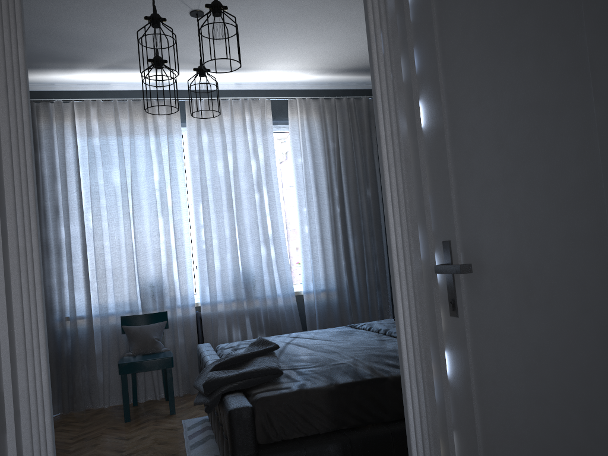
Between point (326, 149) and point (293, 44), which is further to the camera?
point (326, 149)

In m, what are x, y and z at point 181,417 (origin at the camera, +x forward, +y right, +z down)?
(4.16, -0.96, 1.43)

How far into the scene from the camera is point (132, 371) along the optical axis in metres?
4.17

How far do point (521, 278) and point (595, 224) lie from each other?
0.25 meters

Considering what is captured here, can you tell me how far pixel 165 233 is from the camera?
16.0ft

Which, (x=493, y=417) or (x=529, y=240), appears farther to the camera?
(x=493, y=417)

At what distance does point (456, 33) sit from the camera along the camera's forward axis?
4.41 ft

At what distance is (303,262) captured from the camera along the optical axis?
5247mm

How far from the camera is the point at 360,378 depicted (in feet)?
8.30

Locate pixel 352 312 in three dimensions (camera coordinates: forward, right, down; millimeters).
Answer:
(5318, 489, 764)

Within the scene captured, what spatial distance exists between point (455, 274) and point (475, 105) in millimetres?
443

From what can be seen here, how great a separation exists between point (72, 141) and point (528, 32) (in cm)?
450

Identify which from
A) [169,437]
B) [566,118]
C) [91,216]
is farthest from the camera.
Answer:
[91,216]

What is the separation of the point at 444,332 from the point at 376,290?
3905 millimetres

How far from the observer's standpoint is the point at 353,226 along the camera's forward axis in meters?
5.41

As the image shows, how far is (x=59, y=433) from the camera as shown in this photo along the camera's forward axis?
159 inches

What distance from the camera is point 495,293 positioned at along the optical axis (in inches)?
50.1

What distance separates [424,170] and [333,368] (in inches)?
56.9

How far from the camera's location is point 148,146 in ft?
16.0

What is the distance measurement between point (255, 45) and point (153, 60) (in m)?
1.31

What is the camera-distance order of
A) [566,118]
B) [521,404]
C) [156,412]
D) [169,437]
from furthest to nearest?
[156,412]
[169,437]
[521,404]
[566,118]

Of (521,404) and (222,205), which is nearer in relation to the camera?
(521,404)

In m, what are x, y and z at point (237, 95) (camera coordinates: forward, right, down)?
(5.41, -0.69, -1.44)
